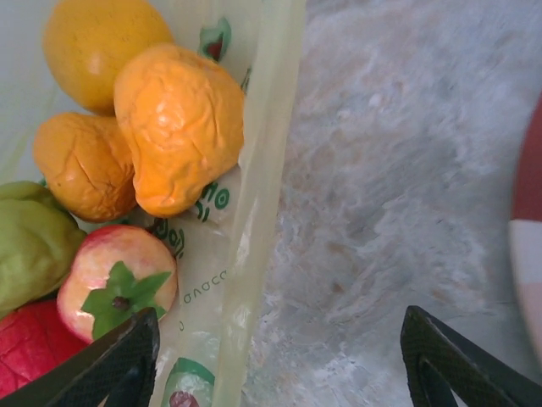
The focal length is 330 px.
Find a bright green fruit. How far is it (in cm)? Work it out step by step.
Position in the image: (42, 237)
Opposite edges: (42, 186), (42, 295)
Size in the image = 295 - 186 = 109 px
True size ≈ 6.0 cm
Distance from the camera = focal length × true size / size in the image = 330 × 6.0 / 109 = 18.2 cm
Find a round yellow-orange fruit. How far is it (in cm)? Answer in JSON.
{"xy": [179, 102], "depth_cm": 13.8}
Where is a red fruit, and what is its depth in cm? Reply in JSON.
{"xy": [36, 342], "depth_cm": 15.8}
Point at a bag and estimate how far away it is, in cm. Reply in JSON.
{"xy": [218, 241], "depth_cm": 17.7}
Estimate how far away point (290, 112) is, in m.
0.179
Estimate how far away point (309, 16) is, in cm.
19.3
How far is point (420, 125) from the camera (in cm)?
14.3
